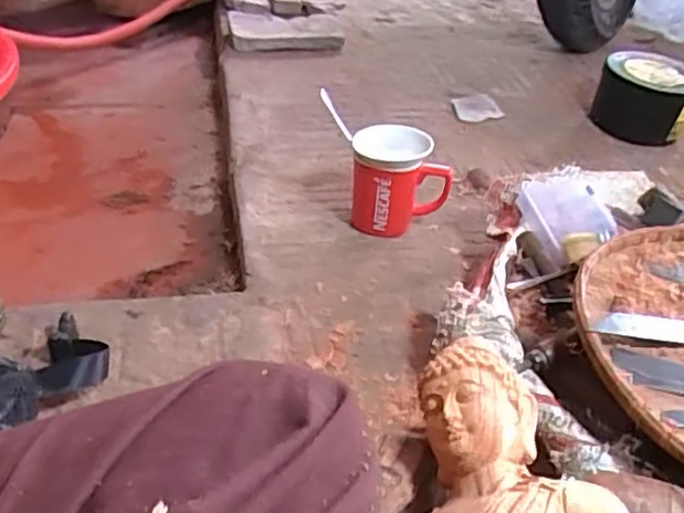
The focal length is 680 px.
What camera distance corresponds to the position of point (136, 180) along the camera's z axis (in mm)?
962

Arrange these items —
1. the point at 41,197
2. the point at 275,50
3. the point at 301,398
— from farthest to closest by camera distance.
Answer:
the point at 275,50 → the point at 41,197 → the point at 301,398

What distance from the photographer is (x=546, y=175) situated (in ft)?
2.464

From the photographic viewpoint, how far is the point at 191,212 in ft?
2.908

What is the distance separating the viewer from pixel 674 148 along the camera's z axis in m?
1.053

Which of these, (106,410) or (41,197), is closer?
(106,410)

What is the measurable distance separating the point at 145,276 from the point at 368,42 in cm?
81.9

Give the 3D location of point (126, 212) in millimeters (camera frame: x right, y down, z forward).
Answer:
(-275, -56, 880)

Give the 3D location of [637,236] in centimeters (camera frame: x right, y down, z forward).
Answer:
(26.5, -1.8, 60.8)

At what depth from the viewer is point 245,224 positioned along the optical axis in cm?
80.2

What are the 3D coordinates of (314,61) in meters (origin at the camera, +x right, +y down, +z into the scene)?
(-0.051, -0.363, 1.278)

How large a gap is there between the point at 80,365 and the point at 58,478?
26.2cm

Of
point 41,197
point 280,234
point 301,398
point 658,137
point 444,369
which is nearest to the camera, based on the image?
point 301,398

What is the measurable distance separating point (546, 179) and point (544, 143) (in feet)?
1.002

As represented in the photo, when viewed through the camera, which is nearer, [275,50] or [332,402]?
[332,402]

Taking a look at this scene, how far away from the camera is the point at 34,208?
0.900 m

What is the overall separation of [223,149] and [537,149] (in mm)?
466

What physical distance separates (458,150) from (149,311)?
1.840 ft

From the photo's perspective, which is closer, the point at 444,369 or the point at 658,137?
the point at 444,369

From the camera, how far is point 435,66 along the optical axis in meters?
1.246

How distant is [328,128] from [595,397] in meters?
0.607

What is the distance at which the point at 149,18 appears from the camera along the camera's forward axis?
1559mm

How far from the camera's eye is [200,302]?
67.6 centimetres
